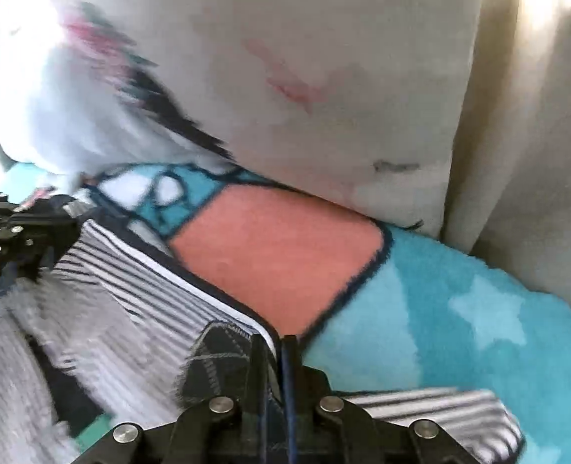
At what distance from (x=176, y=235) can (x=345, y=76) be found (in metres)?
0.165

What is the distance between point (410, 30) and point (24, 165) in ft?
1.770

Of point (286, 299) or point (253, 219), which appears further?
point (253, 219)

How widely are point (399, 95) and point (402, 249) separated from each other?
4.22 inches

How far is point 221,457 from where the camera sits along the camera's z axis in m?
0.059

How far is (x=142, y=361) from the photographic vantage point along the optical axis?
0.151 meters

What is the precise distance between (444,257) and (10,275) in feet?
1.075

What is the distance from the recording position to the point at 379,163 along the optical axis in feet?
0.510

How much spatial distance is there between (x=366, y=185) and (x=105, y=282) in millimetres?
176

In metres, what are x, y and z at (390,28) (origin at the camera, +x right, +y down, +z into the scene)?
(0.036, -0.069, 0.082)

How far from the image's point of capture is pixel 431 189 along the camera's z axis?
172 mm

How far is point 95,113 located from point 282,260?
0.219 m

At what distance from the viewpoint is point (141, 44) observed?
115 mm

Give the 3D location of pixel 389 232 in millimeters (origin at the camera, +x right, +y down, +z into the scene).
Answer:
(69, 0, 198)

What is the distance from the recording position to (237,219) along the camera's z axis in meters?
0.219

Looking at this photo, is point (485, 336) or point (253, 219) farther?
point (253, 219)

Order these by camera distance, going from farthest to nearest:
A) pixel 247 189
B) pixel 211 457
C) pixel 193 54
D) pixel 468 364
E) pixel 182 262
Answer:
1. pixel 247 189
2. pixel 182 262
3. pixel 468 364
4. pixel 193 54
5. pixel 211 457

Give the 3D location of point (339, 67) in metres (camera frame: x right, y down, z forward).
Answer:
(0.021, -0.062, 0.103)

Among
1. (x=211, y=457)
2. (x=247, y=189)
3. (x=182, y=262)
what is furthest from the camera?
(x=247, y=189)

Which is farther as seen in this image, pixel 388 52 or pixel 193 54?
pixel 193 54

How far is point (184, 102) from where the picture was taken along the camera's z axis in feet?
0.492

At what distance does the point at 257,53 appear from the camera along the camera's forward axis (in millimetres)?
106

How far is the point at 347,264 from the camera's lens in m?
0.187
